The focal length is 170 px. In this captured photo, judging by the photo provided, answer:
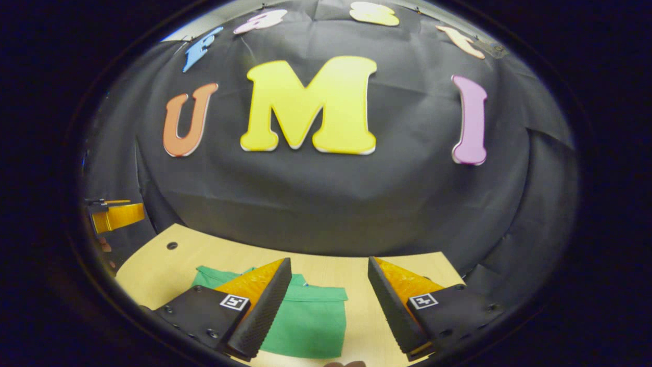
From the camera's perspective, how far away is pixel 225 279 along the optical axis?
0.32m

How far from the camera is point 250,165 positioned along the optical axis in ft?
1.38

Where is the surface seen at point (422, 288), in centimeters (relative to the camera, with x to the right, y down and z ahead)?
(6.0, 7.3, 7.1)

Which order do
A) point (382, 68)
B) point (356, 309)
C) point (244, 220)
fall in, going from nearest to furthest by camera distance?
point (356, 309) < point (382, 68) < point (244, 220)

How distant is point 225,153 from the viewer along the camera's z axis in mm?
415

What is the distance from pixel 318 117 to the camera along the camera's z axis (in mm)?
374

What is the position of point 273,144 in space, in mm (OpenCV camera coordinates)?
(-132, -113, 402)

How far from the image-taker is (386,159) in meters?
0.38

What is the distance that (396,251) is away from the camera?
1.544ft

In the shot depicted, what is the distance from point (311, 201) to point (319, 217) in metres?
0.06

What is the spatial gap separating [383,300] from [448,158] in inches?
17.03

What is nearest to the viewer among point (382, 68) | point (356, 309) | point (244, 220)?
point (356, 309)

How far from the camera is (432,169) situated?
0.37 meters

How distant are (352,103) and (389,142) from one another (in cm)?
13.7

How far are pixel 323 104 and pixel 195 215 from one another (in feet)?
2.03

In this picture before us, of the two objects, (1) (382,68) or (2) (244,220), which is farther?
(2) (244,220)

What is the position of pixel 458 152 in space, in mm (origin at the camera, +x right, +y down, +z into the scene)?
(362, -102, 345)

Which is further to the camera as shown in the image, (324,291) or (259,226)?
(259,226)

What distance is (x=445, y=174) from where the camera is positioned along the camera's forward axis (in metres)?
0.37

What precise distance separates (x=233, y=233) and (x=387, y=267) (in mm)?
553

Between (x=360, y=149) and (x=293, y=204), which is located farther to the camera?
(x=293, y=204)

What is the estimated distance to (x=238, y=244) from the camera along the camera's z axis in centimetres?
49.8

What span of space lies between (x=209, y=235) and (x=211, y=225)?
0.236ft
